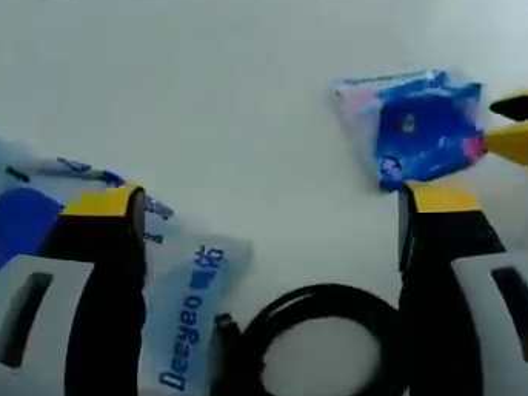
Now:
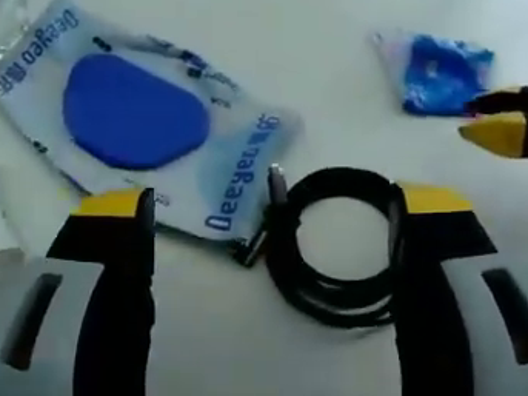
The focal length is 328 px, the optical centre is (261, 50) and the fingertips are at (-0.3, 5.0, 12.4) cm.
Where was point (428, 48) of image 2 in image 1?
[401, 104]
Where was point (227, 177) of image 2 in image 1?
[172, 331]
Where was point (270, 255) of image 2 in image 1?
out of view
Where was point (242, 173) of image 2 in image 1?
[187, 329]
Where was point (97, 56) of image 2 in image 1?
[15, 190]
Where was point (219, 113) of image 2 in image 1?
[152, 249]
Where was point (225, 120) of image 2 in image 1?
[160, 259]
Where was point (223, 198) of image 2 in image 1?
[173, 353]
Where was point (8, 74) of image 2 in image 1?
out of view
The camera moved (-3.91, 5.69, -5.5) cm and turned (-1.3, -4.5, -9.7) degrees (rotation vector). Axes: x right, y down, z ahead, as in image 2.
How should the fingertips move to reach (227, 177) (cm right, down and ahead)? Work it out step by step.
Same point in image 1: (172, 331)
Lens distortion: too large to triangulate
Depth by eye ≈ 17.9 cm
Right of the camera ≈ -2.0 cm
Down from the camera ≈ 7.4 cm
From the fingertips = (right, down, depth) − fingertips = (-2.0, 7.4, 17.9) − (-0.3, 5.0, 12.4) = (-1.7, 2.4, 5.5) cm
Between the fingers? no
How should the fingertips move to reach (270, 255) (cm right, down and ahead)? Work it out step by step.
Same point in image 1: out of view, so can't triangulate
Depth by eye ≈ 15.5 cm
Right of the camera ≈ 0.5 cm
Down from the camera ≈ 11.2 cm
From the fingertips = (right, down, depth) − fingertips = (0.5, 11.2, 15.5) − (-0.3, 5.0, 12.4) = (0.8, 6.2, 3.1) cm
Between the fingers? no
